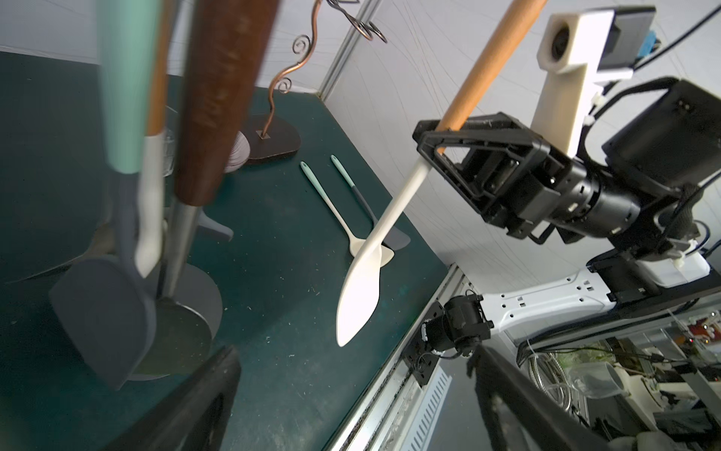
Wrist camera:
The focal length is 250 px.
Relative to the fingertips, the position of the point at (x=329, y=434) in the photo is lower.
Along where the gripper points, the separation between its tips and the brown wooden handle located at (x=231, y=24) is 1.7 cm.
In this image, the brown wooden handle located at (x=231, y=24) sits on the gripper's left.
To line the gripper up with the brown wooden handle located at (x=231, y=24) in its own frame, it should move 3.2 cm to the left and 10.0 cm up.
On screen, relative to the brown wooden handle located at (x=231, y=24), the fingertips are lower.
